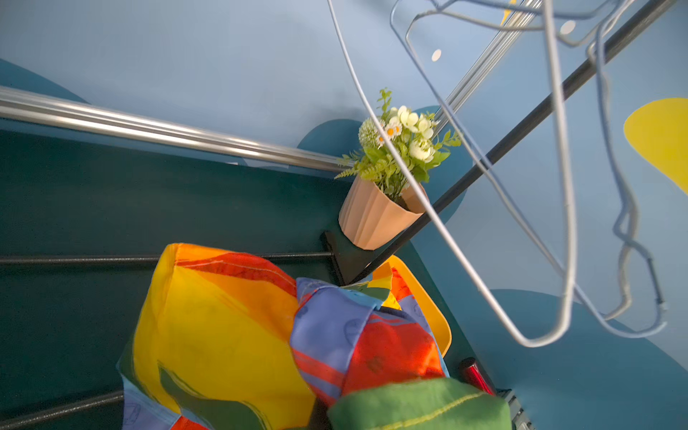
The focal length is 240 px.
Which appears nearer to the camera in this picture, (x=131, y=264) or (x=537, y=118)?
(x=537, y=118)

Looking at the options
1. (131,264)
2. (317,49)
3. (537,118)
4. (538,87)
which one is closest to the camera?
(537,118)

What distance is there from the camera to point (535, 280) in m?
0.588

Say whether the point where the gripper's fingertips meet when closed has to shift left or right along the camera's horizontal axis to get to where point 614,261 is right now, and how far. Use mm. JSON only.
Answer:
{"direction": "right", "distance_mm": 560}

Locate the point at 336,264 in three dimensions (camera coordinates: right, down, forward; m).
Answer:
(-0.007, 0.072, 0.555)

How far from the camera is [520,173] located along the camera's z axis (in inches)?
23.54

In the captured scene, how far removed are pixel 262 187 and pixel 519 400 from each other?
83.6cm

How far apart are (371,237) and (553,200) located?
42.3cm

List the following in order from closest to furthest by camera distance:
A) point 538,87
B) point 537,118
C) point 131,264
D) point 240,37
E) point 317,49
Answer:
point 537,118 < point 131,264 < point 240,37 < point 317,49 < point 538,87

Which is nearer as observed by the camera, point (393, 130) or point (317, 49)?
point (393, 130)

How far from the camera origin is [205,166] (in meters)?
0.534

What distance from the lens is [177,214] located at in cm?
44.5

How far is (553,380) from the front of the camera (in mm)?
576

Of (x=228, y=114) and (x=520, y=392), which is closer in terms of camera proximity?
(x=228, y=114)

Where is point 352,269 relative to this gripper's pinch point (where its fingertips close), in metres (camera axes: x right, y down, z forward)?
(0.032, 0.038, 0.495)

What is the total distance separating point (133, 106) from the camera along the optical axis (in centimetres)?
44.6

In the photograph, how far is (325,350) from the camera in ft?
0.270

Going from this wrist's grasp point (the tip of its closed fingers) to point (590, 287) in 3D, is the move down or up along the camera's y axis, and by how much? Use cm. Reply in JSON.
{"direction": "down", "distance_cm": 6.0}

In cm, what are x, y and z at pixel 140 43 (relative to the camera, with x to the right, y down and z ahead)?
(-31.3, -27.9, 38.0)

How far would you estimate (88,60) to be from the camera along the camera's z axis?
375mm

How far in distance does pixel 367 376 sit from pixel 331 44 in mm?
575

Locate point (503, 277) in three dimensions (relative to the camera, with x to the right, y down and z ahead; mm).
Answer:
(437, 114, 639)

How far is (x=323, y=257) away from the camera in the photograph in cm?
56.6

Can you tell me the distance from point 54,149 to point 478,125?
2.991ft

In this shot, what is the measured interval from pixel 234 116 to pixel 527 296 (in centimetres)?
80.7

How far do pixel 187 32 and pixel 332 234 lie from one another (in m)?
0.438

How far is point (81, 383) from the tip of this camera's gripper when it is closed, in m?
0.374
